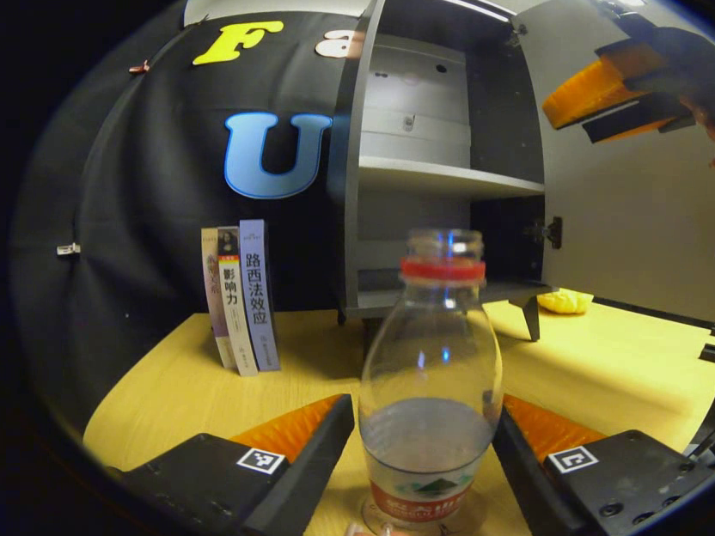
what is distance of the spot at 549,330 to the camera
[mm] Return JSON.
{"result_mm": 490}
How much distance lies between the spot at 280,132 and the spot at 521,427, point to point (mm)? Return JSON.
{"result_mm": 827}
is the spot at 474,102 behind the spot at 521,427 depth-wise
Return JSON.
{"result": true}
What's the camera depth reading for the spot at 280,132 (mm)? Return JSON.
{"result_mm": 668}
